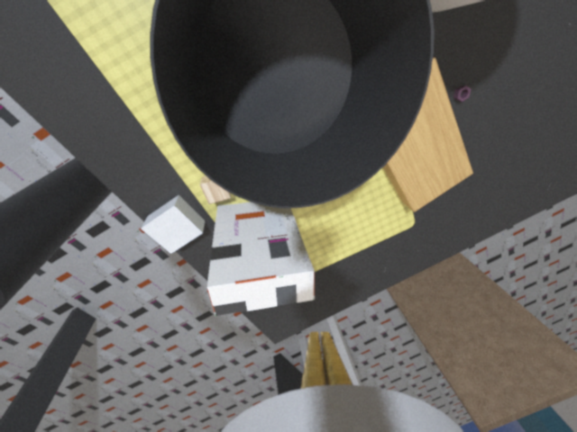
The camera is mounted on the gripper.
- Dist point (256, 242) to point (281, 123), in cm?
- ~11.5 cm
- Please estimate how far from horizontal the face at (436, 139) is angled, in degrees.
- ~0 degrees
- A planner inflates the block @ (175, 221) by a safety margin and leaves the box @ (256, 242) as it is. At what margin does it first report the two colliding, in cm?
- ~1.8 cm
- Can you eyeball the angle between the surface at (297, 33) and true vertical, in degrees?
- ~90 degrees
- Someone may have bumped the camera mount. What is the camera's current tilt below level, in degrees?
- ~58 degrees
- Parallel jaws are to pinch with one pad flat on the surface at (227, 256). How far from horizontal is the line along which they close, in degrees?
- ~0 degrees
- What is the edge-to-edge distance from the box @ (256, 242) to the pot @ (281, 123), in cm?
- ~4.9 cm
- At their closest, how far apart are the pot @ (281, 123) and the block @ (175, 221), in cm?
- ~8.2 cm
